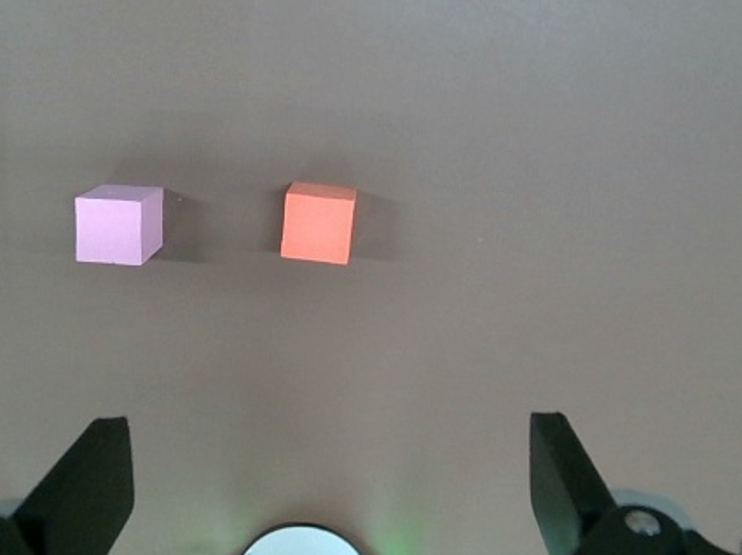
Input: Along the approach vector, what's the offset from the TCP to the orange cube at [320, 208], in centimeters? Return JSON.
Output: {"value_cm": 44}
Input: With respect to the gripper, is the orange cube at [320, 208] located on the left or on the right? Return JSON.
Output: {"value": "left"}
